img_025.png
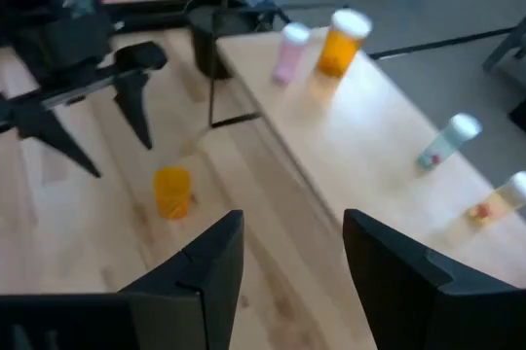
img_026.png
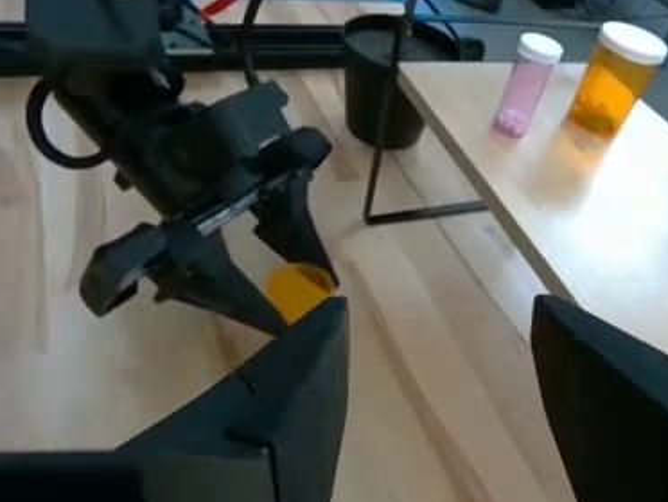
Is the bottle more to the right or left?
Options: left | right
right
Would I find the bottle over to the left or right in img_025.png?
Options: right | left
left
